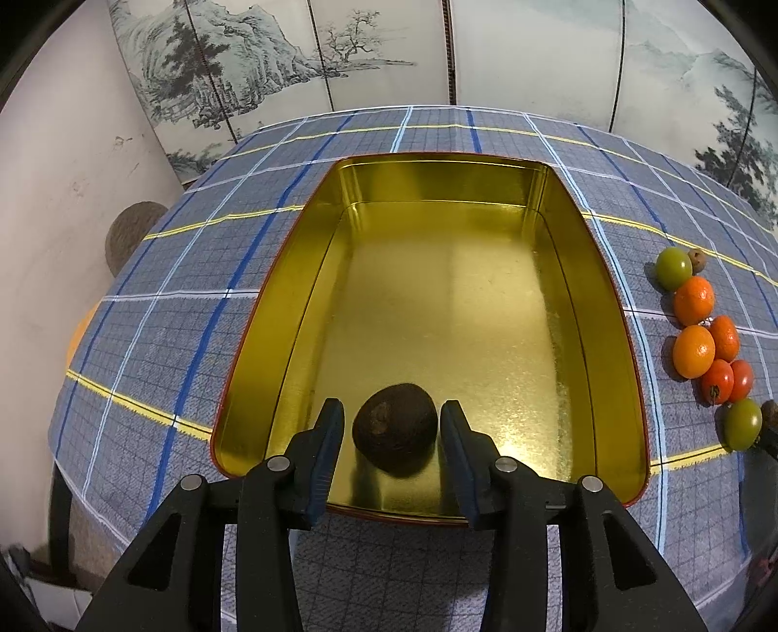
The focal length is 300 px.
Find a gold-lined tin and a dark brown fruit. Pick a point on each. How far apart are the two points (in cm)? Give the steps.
Gold-lined tin: at (627, 350), depth ≈ 10.1 cm
Dark brown fruit: at (395, 427), depth ≈ 12.0 cm
Difference in the image plane ≈ 10.8 cm
Depth difference = 12.0 - 10.1 = 1.9 cm
Total distance = √(difference in the image plane² + depth difference²) = √(10.8² + 1.9²) = 11.0 cm
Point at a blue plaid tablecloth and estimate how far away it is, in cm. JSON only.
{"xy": [185, 311], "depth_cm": 21.3}
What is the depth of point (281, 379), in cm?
16.0
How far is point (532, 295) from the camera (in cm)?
18.0
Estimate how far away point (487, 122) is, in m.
0.365
